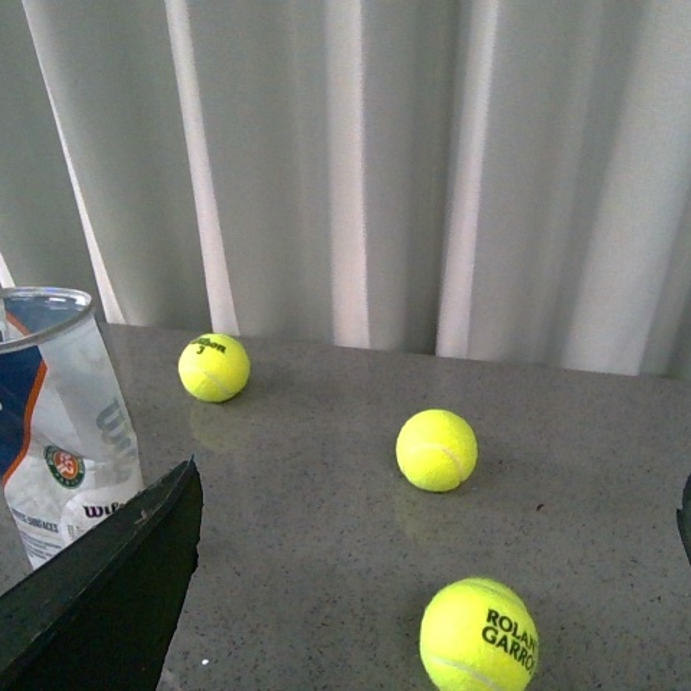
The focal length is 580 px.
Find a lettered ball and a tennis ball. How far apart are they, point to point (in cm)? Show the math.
Lettered ball: pixel (213, 360), depth ≈ 55.5 cm
Tennis ball: pixel (478, 634), depth ≈ 30.0 cm
Offset across the image ≈ 25.7 cm
Depth offset = 55.5 - 30.0 = 25.5 cm
Straight-line distance = sqrt(offset across the image^2 + depth offset^2) = sqrt(25.7^2 + 25.5^2) = 36.2 cm
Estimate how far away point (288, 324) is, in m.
0.725
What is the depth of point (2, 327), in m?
0.266
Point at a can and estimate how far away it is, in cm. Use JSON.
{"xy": [25, 349], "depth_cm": 24.4}
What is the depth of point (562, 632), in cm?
37.4
